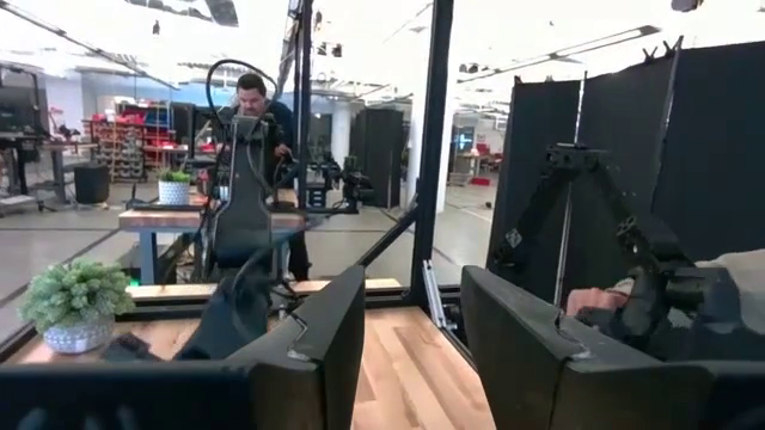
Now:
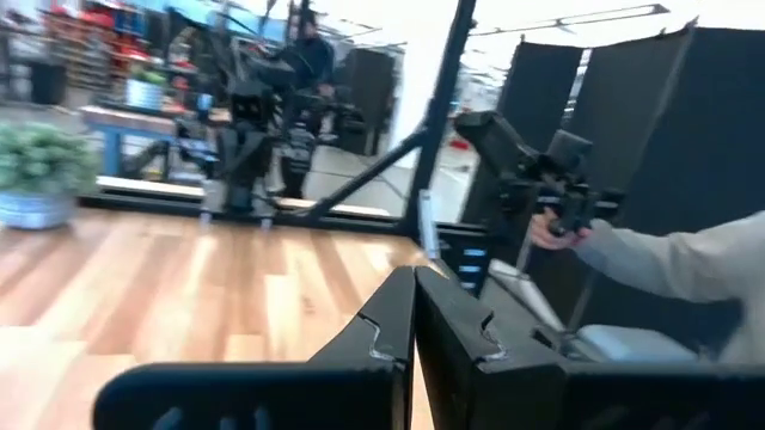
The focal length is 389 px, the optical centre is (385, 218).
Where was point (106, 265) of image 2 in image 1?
hidden
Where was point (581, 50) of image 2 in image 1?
[578, 83]
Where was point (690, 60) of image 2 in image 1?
[683, 80]
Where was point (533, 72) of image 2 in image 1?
[534, 109]
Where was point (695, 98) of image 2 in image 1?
[696, 115]
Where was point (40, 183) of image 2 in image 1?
[83, 313]
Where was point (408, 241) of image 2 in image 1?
[417, 311]
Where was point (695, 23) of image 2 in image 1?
[679, 45]
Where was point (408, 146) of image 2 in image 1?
[404, 223]
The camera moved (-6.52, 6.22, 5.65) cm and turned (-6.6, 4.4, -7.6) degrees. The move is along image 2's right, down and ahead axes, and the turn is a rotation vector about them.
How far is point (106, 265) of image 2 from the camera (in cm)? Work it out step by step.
Match in image 1: hidden, so can't triangulate
Depth by eye ≈ 50.2 cm
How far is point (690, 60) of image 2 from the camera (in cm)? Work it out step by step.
Match in image 1: (683, 80)
Lens distortion: small
With the camera's turn undone = (683, 80) rotated by (6.6, -4.4, 7.6) degrees = (667, 76)
Shift in x = 667 - 690 = -23 px
Pixels from centre = 667 - 385 = 282 px
Depth = (focal length * move right - pixels from centre * move ahead) / shift = (389 * (-6.52) - 282 * 5.65) / (-23) = (-2536.28 - 1593.3) / (-23) = -4129.58 / (-23) = 179.5 cm
